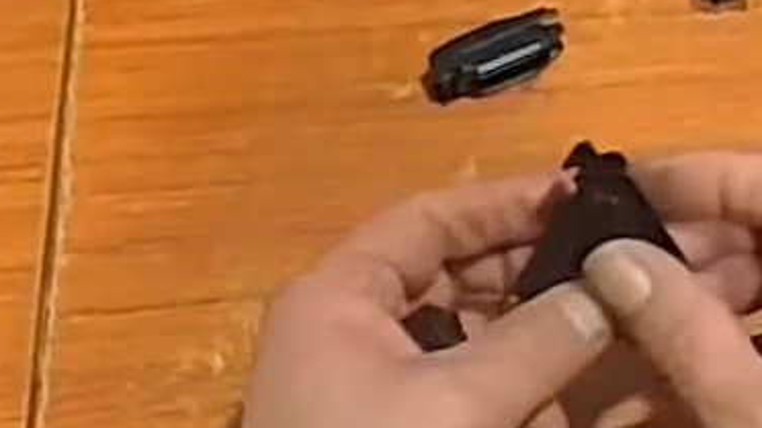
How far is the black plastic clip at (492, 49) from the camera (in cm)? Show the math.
Edge pixels: (422, 85), (564, 28)
Real size ≈ 5.4 cm
Size in the image = √((564 − 422)² + (85 − 28)²) = 153 px
Focal length ≈ 1360 px
Distance = focal length × real size / size in the image = 1360 × 5.4 / 153 = 48.0 cm
